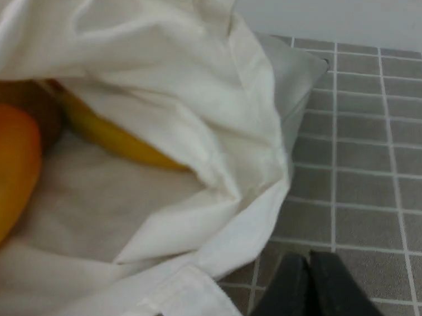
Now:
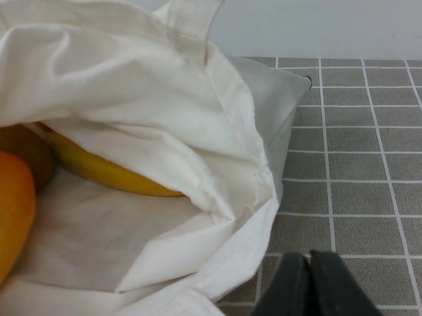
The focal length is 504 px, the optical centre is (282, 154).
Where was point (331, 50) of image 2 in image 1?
[347, 34]
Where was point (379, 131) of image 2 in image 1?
[389, 122]
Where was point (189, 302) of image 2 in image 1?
[190, 279]
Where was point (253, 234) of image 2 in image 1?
[259, 215]
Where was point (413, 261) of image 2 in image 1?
[411, 257]
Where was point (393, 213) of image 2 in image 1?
[395, 207]
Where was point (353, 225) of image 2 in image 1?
[356, 215]
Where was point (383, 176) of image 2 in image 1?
[389, 169]
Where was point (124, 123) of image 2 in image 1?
[138, 89]
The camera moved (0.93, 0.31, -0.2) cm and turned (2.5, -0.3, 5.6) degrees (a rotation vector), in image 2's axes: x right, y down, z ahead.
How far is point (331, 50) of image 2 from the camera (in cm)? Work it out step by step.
Same point in image 1: (347, 34)
Lens distortion: small
Without the rotation = (347, 34) rotated by (-2.5, 0.3, -5.6) degrees = (338, 51)
Shift in x = 338 − 331 = 7 px, too small to triangulate
Depth ≈ 62.1 cm
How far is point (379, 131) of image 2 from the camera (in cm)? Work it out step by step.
Same point in image 1: (389, 122)
Lens distortion: small
Without the rotation = (389, 122) rotated by (-2.5, 0.3, -5.6) degrees = (389, 134)
Shift in x = 389 − 379 = 10 px
Pixels from centre = 389 − 282 = 107 px
Depth = (focal length × move right − pixels from centre × move ahead) ÷ shift = (504 × 0.93 − 107 × (-0.2)) ÷ 10 = (468.72 − (-21.4)) ÷ 10 = 490.12 ÷ 10 = 49.0 cm
